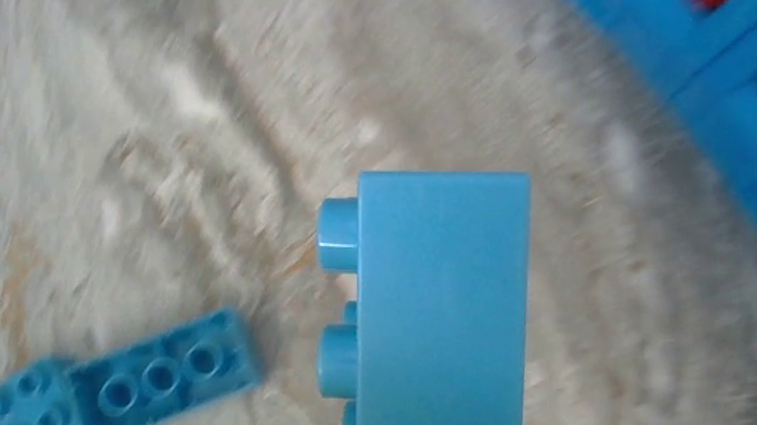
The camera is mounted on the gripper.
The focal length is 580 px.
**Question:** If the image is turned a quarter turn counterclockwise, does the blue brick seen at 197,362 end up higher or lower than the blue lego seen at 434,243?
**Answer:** lower

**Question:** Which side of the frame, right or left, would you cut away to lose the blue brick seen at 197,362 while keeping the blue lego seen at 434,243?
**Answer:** left

